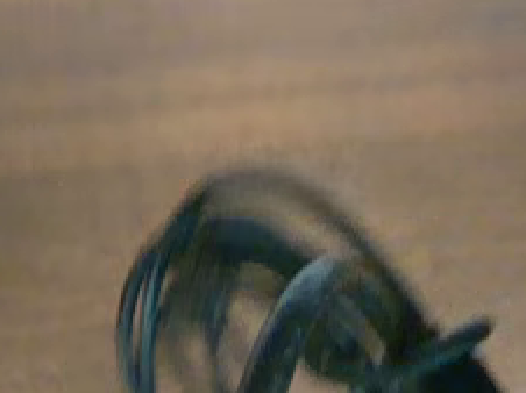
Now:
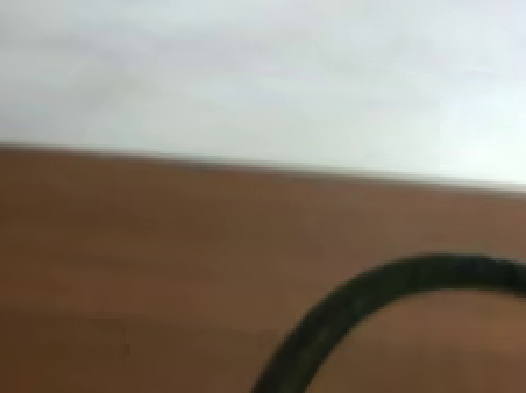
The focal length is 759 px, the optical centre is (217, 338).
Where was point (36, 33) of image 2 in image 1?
out of view
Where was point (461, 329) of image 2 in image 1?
[141, 133]
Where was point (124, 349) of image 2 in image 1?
out of view
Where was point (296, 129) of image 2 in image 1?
out of view
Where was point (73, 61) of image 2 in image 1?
out of view
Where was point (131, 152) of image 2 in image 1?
out of view
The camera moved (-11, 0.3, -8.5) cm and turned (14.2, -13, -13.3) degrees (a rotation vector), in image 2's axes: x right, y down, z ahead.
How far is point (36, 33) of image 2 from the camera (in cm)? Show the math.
In image 1: out of view, so can't triangulate
Depth ≈ 54.3 cm
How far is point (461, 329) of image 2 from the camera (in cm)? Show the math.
In image 1: (141, 133)
Lens distortion: small
With the camera's turn undone = (141, 133) rotated by (-14.2, 13, 13.3) degrees = (339, 332)
Disparity in x = 339 − 461 = -122 px
Pixels from centre = 339 − 217 = 122 px
Depth = (focal length × move right − pixels from centre × move ahead) ÷ disparity = (759 × (-11) − 122 × (-8.5)) ÷ (-122) = (-8349 − (-1037)) ÷ (-122) = -7312 ÷ (-122) = 59.9 cm
